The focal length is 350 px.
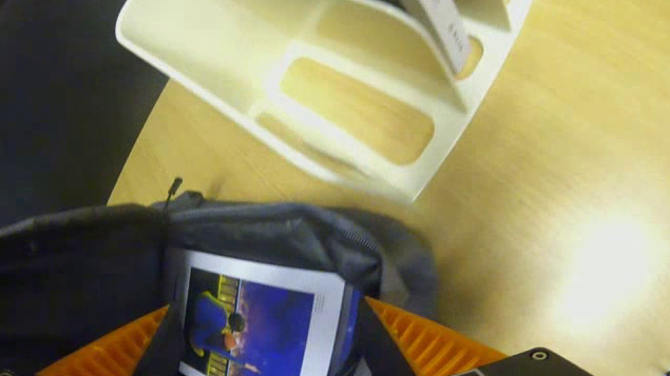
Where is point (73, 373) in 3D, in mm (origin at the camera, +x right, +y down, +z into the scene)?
(-77, 71, 67)

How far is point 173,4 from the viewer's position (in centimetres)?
22.4

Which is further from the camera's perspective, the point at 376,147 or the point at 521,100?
the point at 376,147

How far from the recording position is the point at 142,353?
0.301 ft

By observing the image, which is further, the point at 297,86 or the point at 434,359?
the point at 297,86

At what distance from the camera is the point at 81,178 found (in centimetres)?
48.9

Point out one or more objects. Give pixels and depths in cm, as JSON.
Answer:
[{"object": "blue book", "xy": [263, 339], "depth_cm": 24.3}, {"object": "bookshelf", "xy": [316, 71], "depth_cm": 31.9}]

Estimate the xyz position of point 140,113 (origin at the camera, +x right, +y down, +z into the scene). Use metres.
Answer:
(-0.339, -0.152, 0.512)

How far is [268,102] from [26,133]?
0.405 metres

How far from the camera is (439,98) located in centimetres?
25.3

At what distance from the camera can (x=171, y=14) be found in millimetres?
228

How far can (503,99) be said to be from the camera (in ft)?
0.735

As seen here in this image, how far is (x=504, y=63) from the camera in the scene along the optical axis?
0.224m

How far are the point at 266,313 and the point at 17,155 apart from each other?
0.493 metres

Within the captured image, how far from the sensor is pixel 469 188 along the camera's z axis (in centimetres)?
23.4

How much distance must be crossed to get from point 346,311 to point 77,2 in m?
0.506

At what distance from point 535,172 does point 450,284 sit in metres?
0.108

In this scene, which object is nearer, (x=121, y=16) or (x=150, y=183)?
(x=121, y=16)
